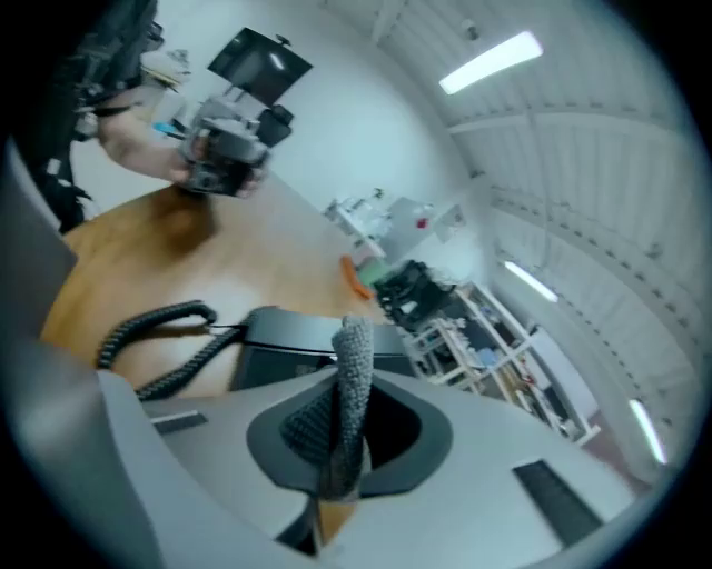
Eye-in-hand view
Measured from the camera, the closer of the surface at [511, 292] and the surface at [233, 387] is the surface at [233, 387].
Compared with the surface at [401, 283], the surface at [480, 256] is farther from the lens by 2.0 feet.
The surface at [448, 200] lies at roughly 8.2 feet from the camera.
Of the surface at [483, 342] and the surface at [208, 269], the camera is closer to the surface at [208, 269].
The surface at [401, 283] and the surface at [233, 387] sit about 8.8 feet from each other.
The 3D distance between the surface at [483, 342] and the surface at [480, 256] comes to 6.3 feet.
